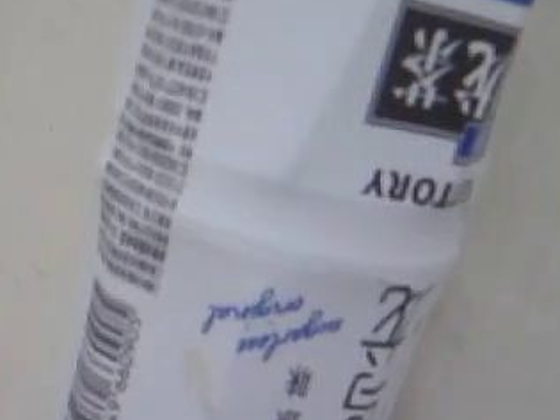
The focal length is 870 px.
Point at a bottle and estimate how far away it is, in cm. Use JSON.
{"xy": [294, 162], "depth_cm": 12.2}
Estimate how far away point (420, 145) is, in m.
0.124
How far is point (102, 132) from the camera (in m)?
0.207
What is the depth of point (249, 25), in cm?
11.9
